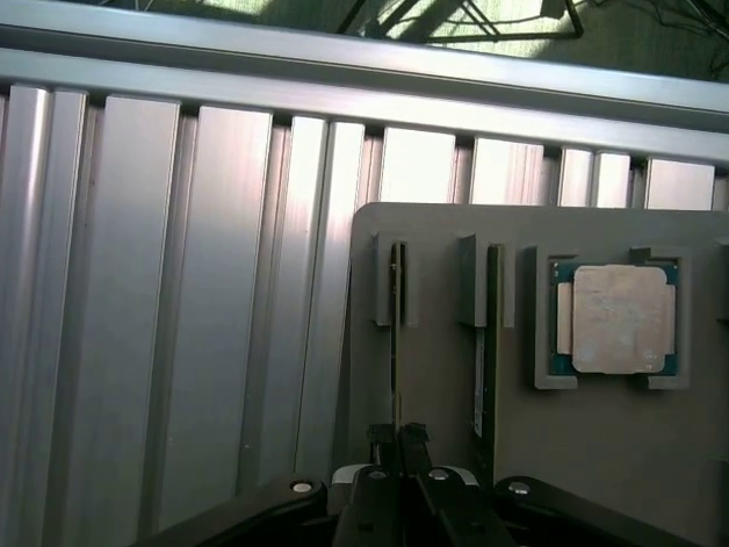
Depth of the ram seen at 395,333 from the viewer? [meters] 0.170
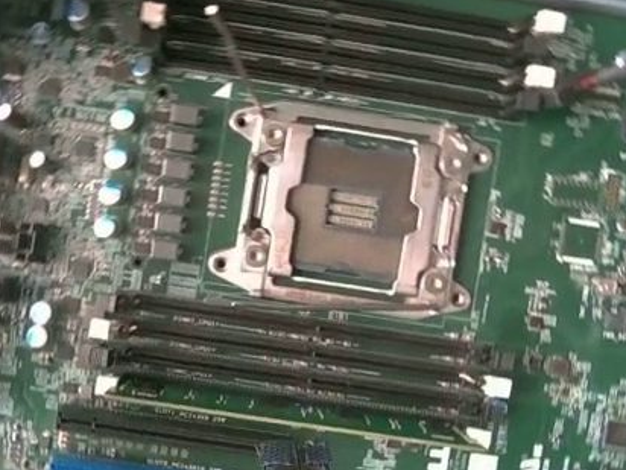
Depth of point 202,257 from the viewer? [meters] 0.230
